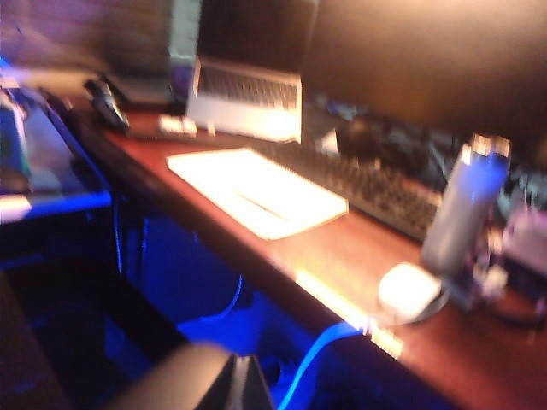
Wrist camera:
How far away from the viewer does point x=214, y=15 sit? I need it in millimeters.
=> 1050 mm
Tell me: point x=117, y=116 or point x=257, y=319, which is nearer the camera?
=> point x=117, y=116
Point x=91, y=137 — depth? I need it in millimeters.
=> 884 mm
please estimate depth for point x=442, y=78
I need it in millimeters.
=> 877 mm
